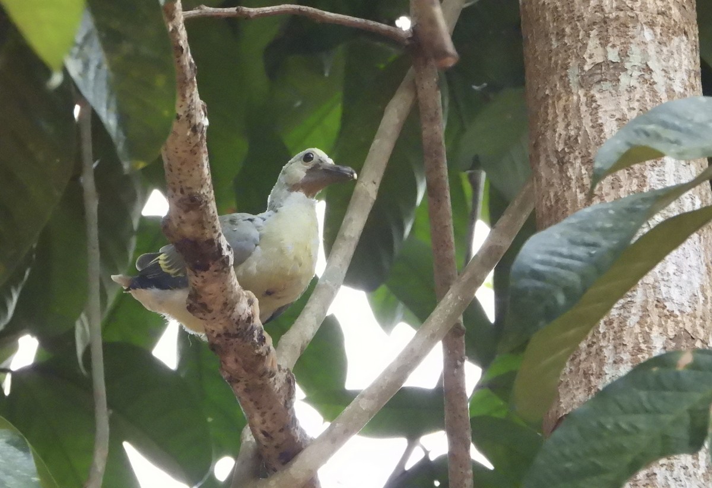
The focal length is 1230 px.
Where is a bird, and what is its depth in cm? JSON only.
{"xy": [252, 246], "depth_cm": 105.0}
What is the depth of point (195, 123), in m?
0.724
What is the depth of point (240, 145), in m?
1.086
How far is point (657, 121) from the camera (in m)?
0.609
